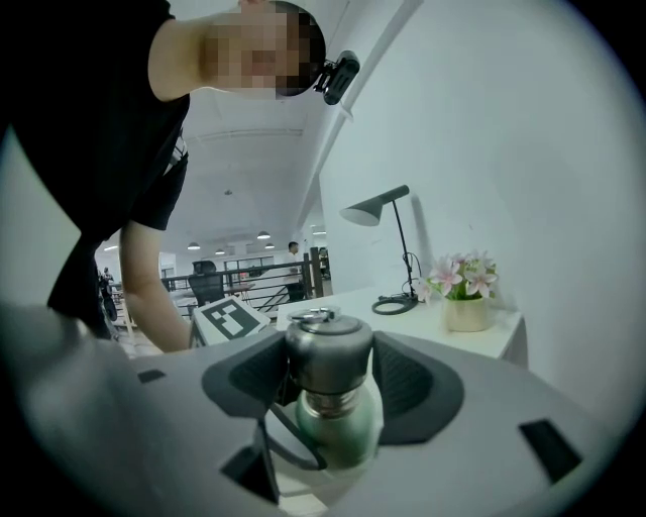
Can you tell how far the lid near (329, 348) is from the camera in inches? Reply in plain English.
The camera sees the lid near (329, 348) at a depth of 3.3 inches.
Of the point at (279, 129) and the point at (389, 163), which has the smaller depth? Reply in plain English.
Of the two, the point at (279, 129) and the point at (389, 163), the one nearest the camera is the point at (389, 163).
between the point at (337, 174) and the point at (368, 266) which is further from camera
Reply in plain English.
Given the point at (337, 174) and the point at (368, 266), the farther one from the lens is the point at (337, 174).
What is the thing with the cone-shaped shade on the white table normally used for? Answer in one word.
Lighting
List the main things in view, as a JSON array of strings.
["person", "gripper", "bottle", "desk lamp", "potted flowers", "white table", "black and white patterned marker", "office chair", "railing"]
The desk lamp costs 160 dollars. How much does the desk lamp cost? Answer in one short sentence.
The desk lamp costs 160 dollars.
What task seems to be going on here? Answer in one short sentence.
A gripper is grasping a bottle by its top.
